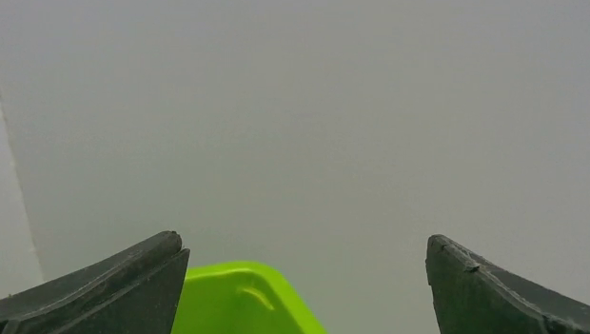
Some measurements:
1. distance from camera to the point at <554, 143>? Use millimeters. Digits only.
408
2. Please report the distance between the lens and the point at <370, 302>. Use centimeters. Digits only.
50.0
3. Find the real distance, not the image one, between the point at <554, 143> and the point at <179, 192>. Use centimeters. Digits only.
40.9
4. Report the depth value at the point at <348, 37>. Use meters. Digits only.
0.403
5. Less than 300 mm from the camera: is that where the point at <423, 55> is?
no
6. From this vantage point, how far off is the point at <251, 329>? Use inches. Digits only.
15.9
